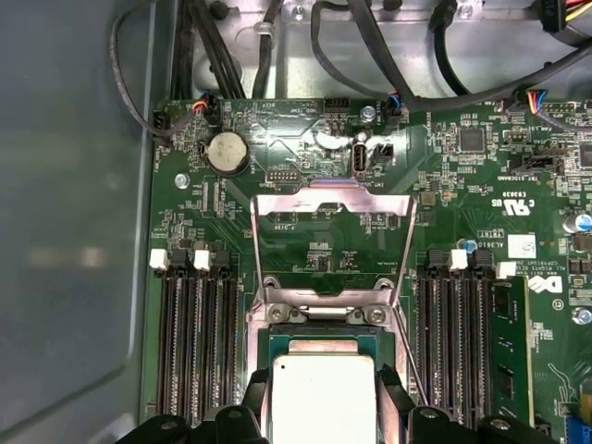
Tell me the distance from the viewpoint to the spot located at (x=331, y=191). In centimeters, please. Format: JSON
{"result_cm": 13.3}
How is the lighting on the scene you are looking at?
It is bright enough to see the parts clearly, with glare on the shiny metal surfaces.
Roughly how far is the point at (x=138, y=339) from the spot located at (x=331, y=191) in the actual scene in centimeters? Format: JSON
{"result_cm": 12.0}
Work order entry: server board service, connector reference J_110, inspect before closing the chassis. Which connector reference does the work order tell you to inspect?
J_110
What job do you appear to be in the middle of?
Installing or removing a processor
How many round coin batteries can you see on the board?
Just one
